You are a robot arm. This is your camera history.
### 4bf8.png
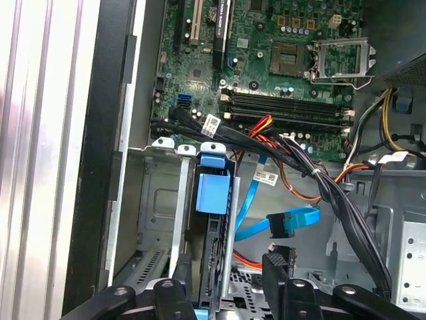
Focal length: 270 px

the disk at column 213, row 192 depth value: 18.1 cm.
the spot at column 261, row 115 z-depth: 30.9 cm.
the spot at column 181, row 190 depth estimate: 18.4 cm.
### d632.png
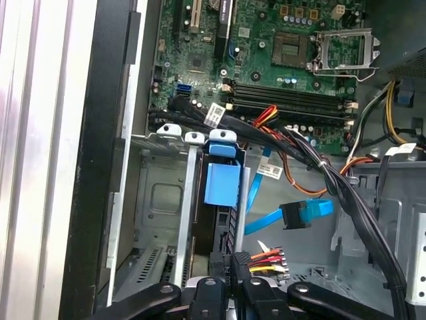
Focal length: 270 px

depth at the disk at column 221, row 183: 16.9 cm.
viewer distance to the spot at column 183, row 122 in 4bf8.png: 26.8 cm.
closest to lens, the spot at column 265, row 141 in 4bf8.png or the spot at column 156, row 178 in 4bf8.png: The spot at column 265, row 141 in 4bf8.png.
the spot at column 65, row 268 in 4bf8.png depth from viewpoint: 33.5 cm.
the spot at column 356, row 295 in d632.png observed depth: 27.8 cm.
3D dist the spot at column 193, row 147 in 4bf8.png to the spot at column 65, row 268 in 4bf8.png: 27.5 cm.
